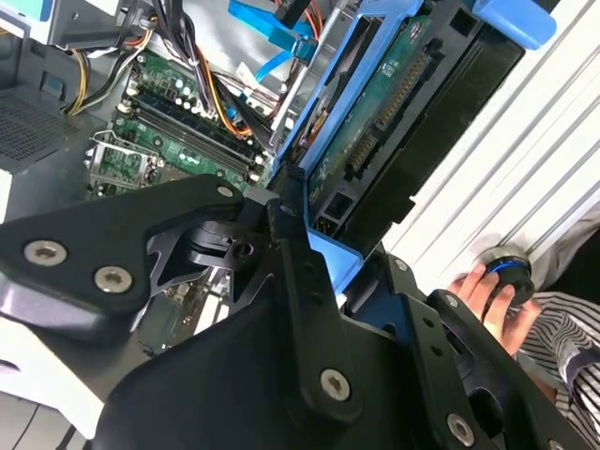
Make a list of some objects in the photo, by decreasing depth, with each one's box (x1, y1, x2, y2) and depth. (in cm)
1. green circuit board: [89, 182, 135, 200]; 43.0 cm
2. green circuit board: [98, 148, 143, 184]; 42.1 cm
3. green circuit board: [113, 117, 248, 192]; 41.6 cm
4. green circuit board: [138, 52, 199, 101]; 37.3 cm
5. green circuit board: [308, 17, 430, 204]; 12.7 cm

